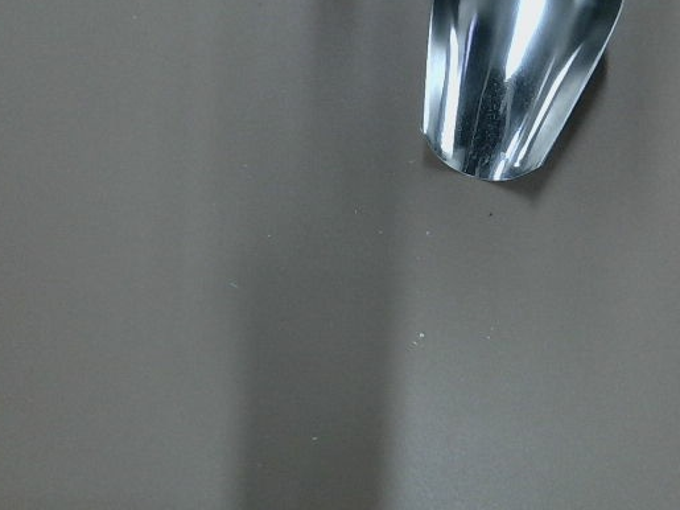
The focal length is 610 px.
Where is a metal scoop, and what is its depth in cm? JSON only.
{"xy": [527, 8], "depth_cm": 32.3}
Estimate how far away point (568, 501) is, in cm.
34.5
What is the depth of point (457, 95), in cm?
33.6
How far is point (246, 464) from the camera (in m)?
0.361
